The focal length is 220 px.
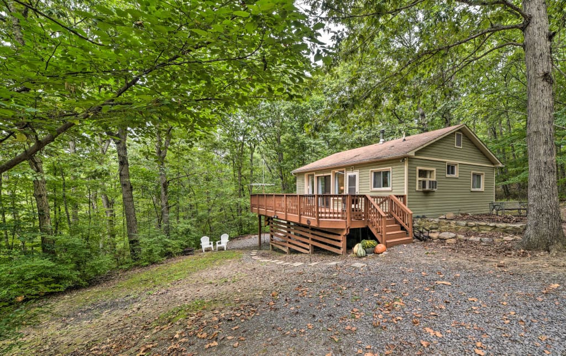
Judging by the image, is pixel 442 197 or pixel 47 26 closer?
pixel 47 26

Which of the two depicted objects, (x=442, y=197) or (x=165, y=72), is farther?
(x=442, y=197)

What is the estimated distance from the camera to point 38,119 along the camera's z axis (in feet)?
6.97

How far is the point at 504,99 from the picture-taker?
963 cm

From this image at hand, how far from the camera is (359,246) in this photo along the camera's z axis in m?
6.49

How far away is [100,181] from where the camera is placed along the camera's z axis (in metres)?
9.49

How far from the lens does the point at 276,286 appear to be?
470cm

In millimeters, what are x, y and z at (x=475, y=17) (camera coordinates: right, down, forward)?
(4866, -4056, 5578)

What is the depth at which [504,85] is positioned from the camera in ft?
34.3

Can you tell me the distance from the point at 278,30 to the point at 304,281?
4.54 metres

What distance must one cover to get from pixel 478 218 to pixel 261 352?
403 inches

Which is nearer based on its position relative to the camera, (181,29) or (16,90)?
(181,29)

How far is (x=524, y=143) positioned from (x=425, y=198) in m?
10.0

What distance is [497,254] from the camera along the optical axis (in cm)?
519

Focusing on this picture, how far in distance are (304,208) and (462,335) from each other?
229 inches

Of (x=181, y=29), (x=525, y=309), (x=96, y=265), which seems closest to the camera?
(x=181, y=29)

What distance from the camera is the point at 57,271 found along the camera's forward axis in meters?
5.60

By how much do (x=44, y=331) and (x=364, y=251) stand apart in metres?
7.02

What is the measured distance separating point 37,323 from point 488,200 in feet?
56.0

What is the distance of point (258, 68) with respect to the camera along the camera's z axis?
2.56 metres

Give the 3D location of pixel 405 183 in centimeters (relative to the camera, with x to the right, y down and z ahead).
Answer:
(493, 21, 886)

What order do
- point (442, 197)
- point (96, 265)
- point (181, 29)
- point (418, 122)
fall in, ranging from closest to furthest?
point (181, 29), point (96, 265), point (442, 197), point (418, 122)

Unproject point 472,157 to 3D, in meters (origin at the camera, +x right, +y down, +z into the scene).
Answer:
(9.31, -0.99, 10.86)
